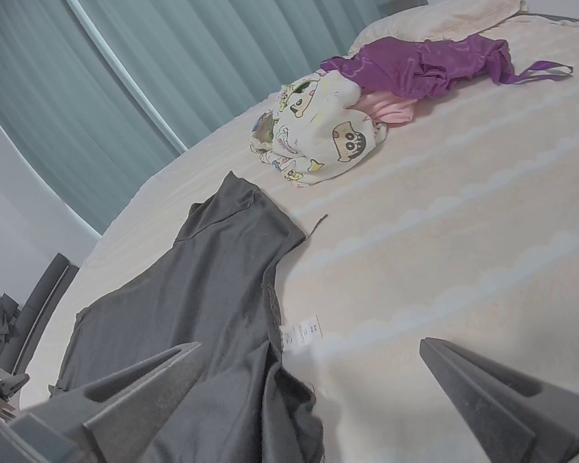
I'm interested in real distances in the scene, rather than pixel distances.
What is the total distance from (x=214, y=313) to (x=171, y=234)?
0.292 meters

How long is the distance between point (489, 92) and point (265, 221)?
0.352 metres

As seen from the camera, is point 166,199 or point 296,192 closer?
point 296,192

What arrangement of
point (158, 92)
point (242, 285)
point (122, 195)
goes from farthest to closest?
point (122, 195)
point (158, 92)
point (242, 285)

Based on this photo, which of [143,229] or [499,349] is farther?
[143,229]

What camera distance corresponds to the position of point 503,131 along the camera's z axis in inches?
6.87

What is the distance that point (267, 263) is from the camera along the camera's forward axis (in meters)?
0.221

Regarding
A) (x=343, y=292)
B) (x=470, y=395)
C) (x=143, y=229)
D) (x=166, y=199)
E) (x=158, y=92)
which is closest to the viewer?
(x=470, y=395)

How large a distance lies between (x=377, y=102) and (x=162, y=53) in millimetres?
1654

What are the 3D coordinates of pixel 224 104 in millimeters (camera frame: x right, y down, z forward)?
(-450, -857, 1461)

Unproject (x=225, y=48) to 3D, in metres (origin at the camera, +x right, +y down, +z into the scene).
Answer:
(-0.416, -1.132, 1.218)

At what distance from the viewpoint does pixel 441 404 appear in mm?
89

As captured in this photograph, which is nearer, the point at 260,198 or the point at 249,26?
the point at 260,198

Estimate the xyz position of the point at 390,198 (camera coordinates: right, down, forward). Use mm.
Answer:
(93, -30, 205)

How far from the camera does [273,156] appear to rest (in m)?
0.378

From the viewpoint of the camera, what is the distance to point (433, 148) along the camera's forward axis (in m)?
0.217

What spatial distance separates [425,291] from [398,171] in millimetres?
137

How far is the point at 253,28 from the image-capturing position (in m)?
1.142

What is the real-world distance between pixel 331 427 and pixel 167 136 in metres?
1.943

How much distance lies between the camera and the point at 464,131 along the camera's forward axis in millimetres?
208

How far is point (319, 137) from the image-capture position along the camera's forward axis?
24.2 centimetres

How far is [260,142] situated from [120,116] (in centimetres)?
174.4

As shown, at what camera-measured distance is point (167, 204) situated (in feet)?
2.116
